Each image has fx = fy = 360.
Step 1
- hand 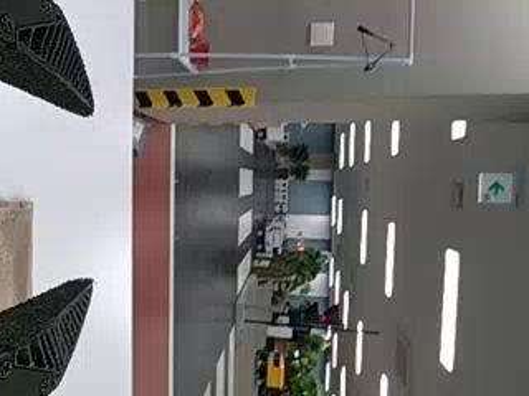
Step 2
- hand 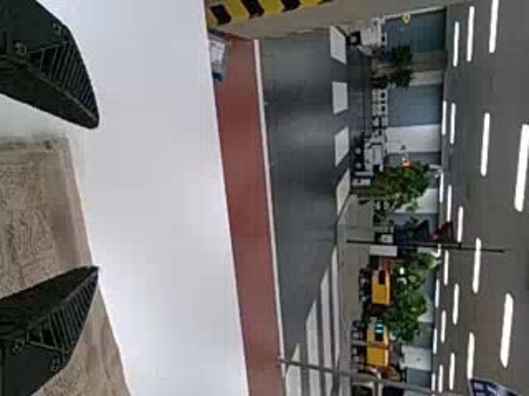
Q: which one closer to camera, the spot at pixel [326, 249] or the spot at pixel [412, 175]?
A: spot at pixel [326, 249]
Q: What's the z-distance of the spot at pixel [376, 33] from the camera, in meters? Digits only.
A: 8.52
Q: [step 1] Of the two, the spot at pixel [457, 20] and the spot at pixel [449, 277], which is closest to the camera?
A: spot at pixel [457, 20]
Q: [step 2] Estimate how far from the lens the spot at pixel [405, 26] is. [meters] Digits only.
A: 12.09
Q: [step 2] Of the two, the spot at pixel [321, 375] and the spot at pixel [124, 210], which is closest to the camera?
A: spot at pixel [124, 210]
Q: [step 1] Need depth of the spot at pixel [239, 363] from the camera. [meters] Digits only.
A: 6.95
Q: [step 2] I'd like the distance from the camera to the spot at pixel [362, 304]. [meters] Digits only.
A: 9.72
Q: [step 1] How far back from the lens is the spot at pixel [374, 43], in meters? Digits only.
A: 1.98
